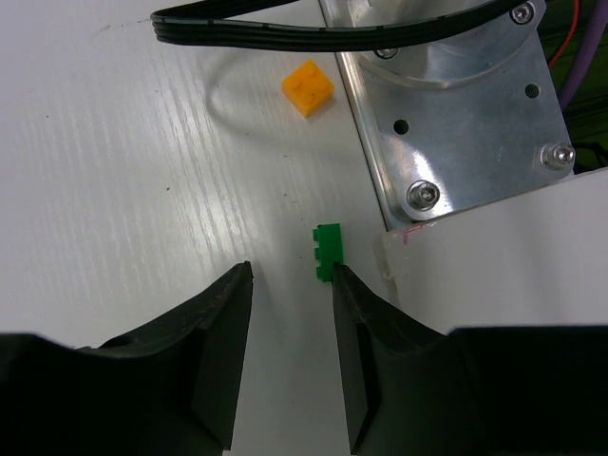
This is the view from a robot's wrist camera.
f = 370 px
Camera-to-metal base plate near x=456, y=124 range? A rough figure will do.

The depth is 154 mm.

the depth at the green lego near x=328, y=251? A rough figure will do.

It's 155 mm away.

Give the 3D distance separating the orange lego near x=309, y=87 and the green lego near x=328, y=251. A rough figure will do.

roughly 69 mm

